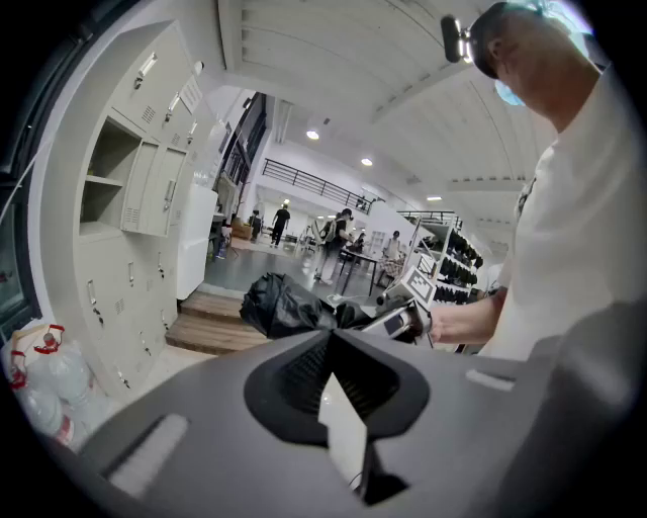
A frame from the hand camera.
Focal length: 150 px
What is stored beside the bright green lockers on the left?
The lockers are white or pale grey, not green; clear bottles with red tops are near them.
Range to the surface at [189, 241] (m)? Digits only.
1.06
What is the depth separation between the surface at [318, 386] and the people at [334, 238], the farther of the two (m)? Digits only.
2.56
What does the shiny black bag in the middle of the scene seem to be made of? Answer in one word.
Plastic
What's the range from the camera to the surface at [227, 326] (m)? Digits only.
1.29
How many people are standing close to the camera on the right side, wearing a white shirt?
There is one person close to the camera on the right.
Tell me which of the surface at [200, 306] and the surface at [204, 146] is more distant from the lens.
surface at [200, 306]
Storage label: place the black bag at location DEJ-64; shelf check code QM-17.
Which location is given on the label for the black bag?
The label gives location DEJ-64 for the black bag.
